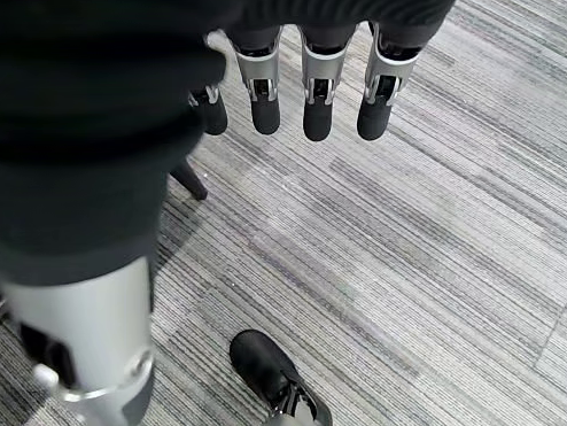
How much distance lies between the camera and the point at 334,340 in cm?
54.1

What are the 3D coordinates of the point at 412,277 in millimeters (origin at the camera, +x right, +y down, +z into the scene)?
(203, 101, 567)

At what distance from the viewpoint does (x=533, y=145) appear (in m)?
0.635

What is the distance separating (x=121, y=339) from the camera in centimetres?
7.8

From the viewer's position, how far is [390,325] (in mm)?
544

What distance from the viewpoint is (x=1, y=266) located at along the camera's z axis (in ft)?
0.204

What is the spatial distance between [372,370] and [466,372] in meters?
0.135

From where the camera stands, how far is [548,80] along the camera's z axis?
68.1 centimetres

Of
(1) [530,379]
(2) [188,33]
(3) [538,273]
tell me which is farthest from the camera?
(3) [538,273]

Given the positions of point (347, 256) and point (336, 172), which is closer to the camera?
point (347, 256)

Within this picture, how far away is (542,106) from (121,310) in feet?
2.644

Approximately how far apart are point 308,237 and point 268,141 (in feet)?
0.648

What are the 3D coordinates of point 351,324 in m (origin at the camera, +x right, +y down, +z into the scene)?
(0.104, 0.169, 0.548)

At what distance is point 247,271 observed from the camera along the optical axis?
1.920 feet

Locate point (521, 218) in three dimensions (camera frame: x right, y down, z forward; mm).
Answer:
(391, 10, 591)

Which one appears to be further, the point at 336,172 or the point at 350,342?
the point at 336,172

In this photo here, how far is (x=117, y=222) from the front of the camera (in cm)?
6.5

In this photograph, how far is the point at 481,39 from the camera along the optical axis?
72.1 centimetres

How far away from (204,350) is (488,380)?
41.4 cm

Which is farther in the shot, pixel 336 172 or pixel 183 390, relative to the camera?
pixel 336 172

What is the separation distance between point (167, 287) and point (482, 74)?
694 mm

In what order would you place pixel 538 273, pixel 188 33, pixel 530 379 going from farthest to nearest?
pixel 538 273, pixel 530 379, pixel 188 33

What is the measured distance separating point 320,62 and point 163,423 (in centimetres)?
55.4
